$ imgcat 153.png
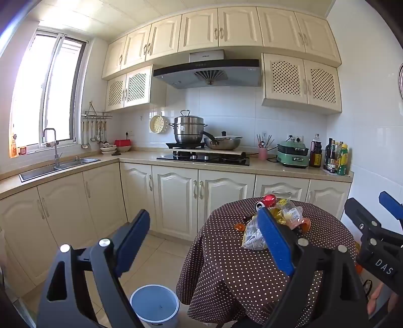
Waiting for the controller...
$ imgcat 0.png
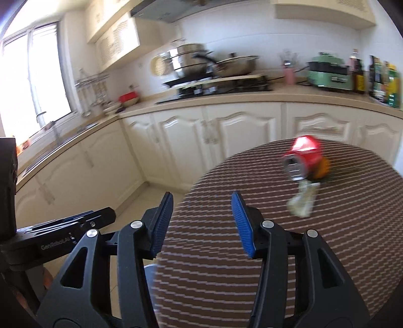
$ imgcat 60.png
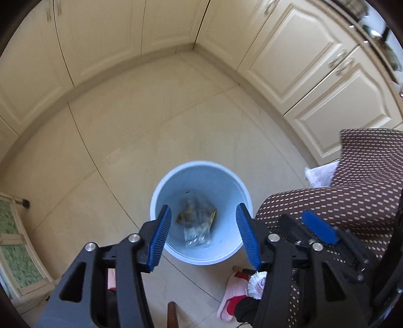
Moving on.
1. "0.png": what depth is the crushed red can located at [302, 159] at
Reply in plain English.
The scene depth at the crushed red can located at [302, 159] is 0.219 meters.
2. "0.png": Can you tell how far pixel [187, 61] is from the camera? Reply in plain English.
Along the camera's viewing axis, pixel [187, 61] is 0.895 meters out.
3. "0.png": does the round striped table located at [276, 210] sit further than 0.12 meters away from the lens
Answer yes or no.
Yes.
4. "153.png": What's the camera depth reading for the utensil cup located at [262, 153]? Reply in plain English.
The z-distance from the camera to the utensil cup located at [262, 153] is 1.305 meters.
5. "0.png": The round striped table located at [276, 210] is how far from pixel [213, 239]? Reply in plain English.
The segment joining pixel [213, 239] and the round striped table located at [276, 210] has a length of 0.104 meters.
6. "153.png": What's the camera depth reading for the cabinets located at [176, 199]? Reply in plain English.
As far as I can tell, the cabinets located at [176, 199] are 1.207 meters from the camera.
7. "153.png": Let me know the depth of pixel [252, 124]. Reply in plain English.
The scene depth at pixel [252, 124] is 1.415 meters.
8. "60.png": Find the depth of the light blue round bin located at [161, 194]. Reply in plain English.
As far as I can tell, the light blue round bin located at [161, 194] is 0.338 meters from the camera.
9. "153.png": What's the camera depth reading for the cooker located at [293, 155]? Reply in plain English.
The cooker located at [293, 155] sits 0.979 meters from the camera.
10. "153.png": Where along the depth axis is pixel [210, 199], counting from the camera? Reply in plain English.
The distance from the camera to pixel [210, 199] is 1.116 meters.
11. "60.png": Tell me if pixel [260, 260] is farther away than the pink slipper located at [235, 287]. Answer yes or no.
No.
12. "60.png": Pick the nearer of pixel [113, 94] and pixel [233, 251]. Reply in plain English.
Between pixel [113, 94] and pixel [233, 251], the lens is nearest to pixel [233, 251].
